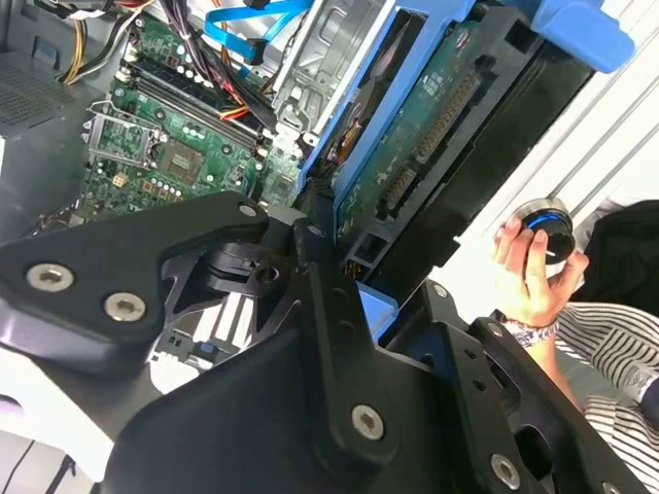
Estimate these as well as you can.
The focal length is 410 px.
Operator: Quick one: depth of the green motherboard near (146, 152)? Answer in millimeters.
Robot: about 437 millimetres
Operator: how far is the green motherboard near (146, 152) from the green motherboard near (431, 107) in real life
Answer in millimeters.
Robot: about 403 millimetres
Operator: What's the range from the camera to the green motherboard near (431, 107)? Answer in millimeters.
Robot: about 106 millimetres
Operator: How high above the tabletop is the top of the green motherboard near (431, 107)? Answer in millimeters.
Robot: about 332 millimetres
